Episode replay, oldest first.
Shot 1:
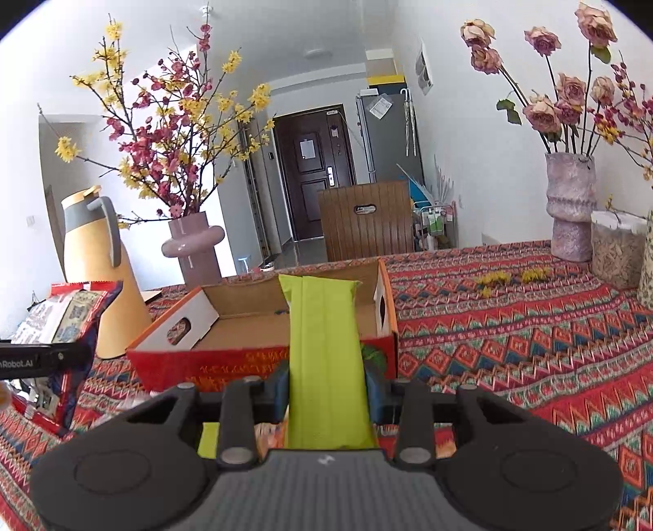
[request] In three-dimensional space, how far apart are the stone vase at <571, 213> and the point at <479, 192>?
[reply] As the crow flies, the stone vase at <571, 213> to the point at <479, 192> is 107.5 centimeters.
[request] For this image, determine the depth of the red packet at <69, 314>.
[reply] The camera depth at the red packet at <69, 314> is 18.7 centimeters.
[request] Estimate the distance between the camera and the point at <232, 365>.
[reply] The z-distance from the camera to the point at <232, 365> is 29.8 centimeters.
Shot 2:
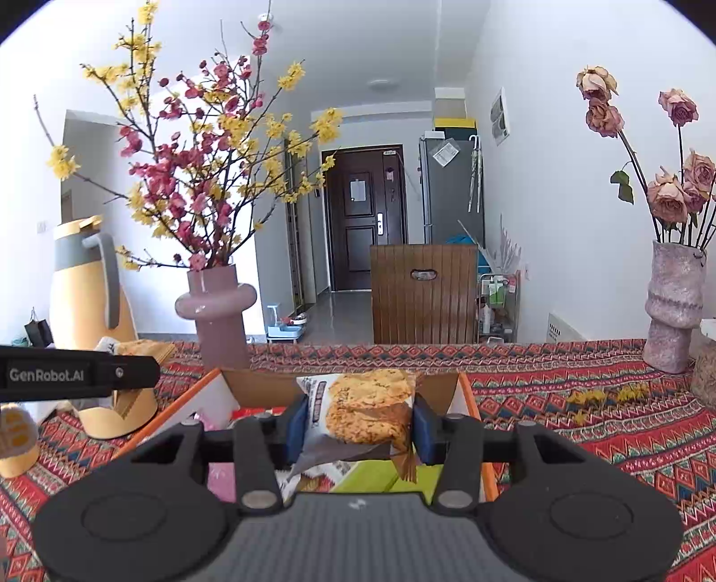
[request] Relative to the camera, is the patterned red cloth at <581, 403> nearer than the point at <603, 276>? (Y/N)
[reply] Y
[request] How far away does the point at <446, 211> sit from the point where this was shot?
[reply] From the viewpoint of this photo, the point at <446, 211> is 287.6 centimeters away.
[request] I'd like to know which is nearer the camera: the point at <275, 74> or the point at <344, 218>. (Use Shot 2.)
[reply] The point at <275, 74> and the point at <344, 218> differ in depth, and the closer of them is the point at <275, 74>.
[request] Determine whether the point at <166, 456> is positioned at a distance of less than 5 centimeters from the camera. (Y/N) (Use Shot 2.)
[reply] N
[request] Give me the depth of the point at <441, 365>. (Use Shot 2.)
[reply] The estimated depth of the point at <441, 365> from the camera is 58.1 centimeters.
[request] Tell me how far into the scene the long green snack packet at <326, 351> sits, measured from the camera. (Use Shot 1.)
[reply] In camera coordinates, the long green snack packet at <326, 351> has a depth of 12.9 centimeters.
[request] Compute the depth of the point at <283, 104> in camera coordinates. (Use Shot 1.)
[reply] From the lens, the point at <283, 104> is about 397.6 centimeters away.
